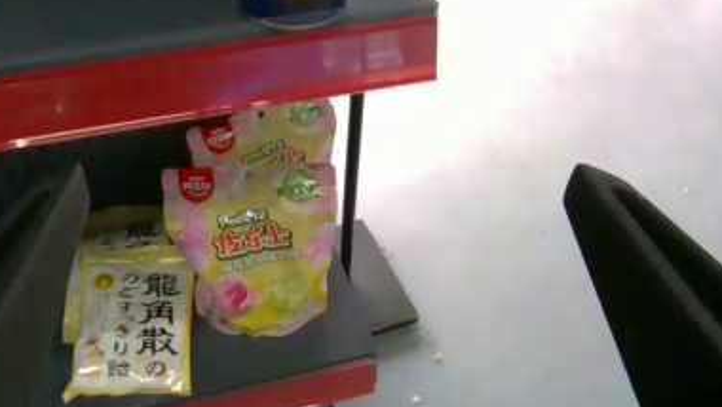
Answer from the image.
1. Do you think point column 139, row 46 or point column 515, row 75 is closer to the camera?
Point column 139, row 46.
2. Do you think point column 477, row 366 or point column 247, row 122 is closer to the camera?
Point column 247, row 122.
3. Do you think point column 198, row 390 or point column 403, row 231 is closer to the camera?
Point column 198, row 390.
4. Camera-to-point column 574, row 398 range (centimeters)? Round it.
Around 134 cm.
